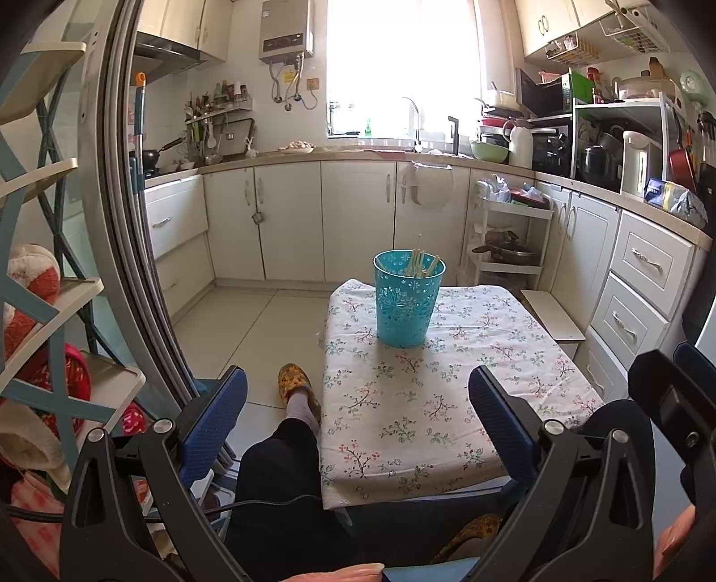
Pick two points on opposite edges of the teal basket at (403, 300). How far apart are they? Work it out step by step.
Actual size ≈ 11.1 cm
Opposite edges: (376, 291), (434, 308)
Apparent size = √((434 - 376)² + (308 - 291)²) = 60 px
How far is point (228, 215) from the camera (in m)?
1.415
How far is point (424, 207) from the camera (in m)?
1.299
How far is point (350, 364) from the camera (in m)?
0.479
